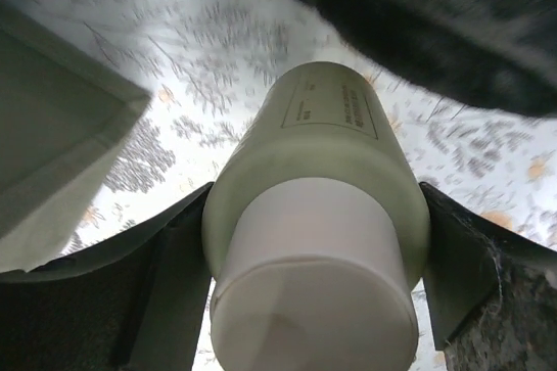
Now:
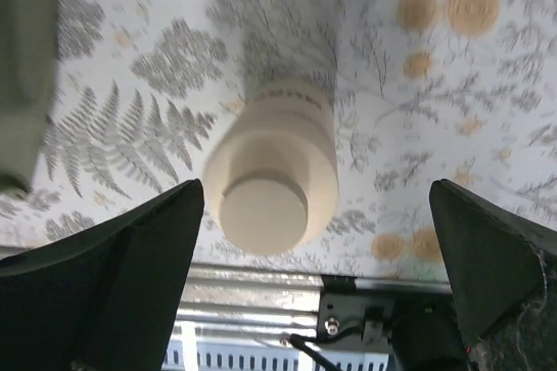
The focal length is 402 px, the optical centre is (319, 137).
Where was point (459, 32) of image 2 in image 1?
hidden
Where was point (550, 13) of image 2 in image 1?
hidden
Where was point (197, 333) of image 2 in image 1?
out of view
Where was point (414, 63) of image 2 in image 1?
hidden
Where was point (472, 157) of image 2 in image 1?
hidden
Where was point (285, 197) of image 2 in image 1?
out of view
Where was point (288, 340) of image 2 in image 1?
out of view
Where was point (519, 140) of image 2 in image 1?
hidden
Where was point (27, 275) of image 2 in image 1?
on the gripper
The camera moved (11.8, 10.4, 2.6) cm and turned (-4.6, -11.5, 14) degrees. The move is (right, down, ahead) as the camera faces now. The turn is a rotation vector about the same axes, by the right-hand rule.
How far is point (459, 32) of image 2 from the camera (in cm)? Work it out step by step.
Match in image 1: hidden, so can't triangulate
Depth by eye ≈ 29.8 cm
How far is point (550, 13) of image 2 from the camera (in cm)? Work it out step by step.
Match in image 1: hidden, so can't triangulate
Depth by eye ≈ 29.3 cm
